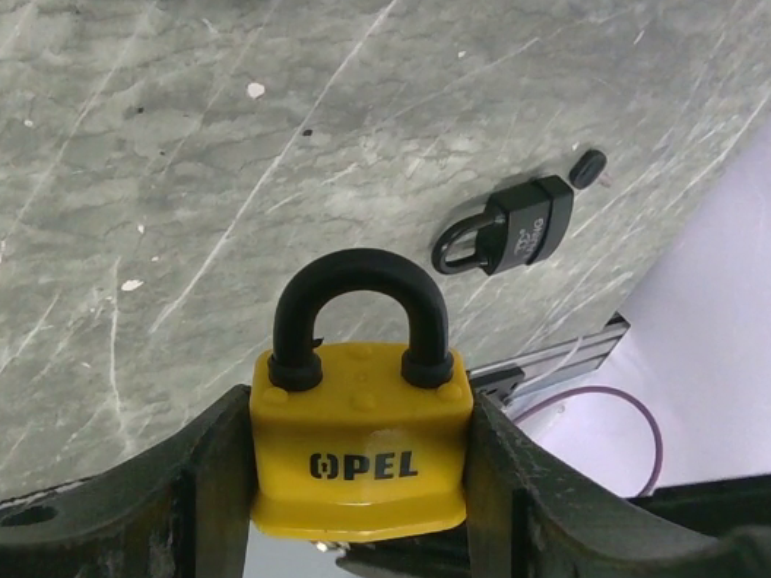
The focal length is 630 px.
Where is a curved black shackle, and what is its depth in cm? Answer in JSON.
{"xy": [352, 270], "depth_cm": 11.5}
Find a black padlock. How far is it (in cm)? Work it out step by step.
Pixel: (519, 226)
Edge pixels: (432, 255), (571, 208)
Apparent size = sqrt((571 - 432)**2 + (255 - 208)**2) = 147 px
Physical size ~ 9.0 cm
Depth = focal length * physical size / apparent size = 630 * 9.0 / 147 = 38.6 cm
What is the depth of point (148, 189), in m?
0.23
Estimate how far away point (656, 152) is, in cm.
45.1
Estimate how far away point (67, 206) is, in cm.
21.9
